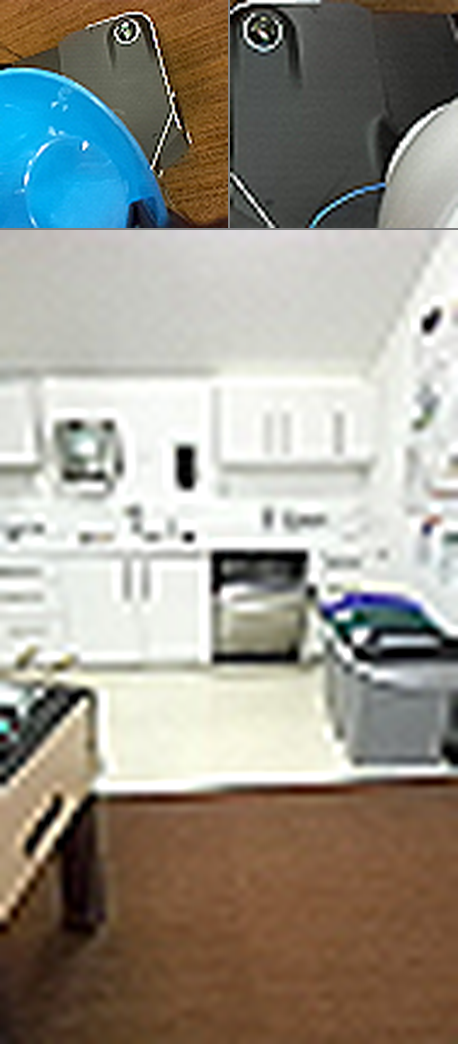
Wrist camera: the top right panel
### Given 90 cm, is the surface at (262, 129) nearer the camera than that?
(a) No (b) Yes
b

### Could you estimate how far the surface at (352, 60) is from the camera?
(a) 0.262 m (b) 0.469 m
b

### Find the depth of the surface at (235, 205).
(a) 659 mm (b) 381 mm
b

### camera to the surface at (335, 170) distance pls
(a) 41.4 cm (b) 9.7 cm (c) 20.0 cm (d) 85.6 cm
a

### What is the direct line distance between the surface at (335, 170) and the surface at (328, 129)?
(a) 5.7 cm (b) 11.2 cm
a

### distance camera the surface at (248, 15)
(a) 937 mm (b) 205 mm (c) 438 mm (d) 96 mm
c

